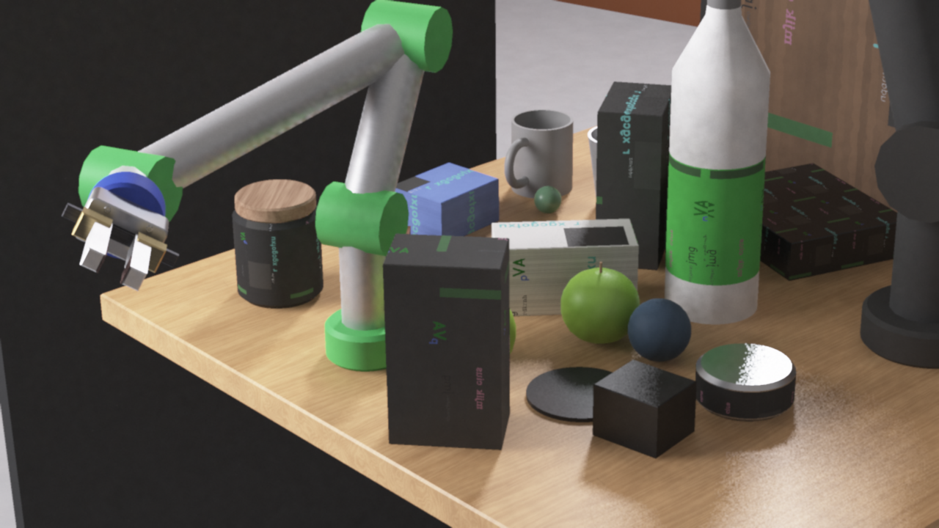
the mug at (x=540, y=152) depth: 2.0 m
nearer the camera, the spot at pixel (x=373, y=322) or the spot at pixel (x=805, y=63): the spot at pixel (x=373, y=322)
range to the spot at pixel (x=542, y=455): 1.5 m
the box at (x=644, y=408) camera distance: 1.5 m
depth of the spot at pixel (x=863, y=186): 2.2 m
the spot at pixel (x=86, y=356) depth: 2.1 m
